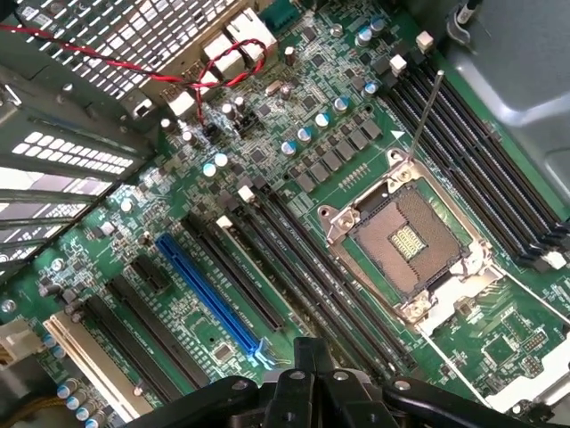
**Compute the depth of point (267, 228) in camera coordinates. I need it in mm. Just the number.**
220

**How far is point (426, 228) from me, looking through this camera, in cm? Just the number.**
21.8

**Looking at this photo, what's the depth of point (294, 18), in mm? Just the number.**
214

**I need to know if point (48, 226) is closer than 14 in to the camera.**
yes

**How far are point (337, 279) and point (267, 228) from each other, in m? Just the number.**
0.054

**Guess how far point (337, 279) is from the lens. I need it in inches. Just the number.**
8.5

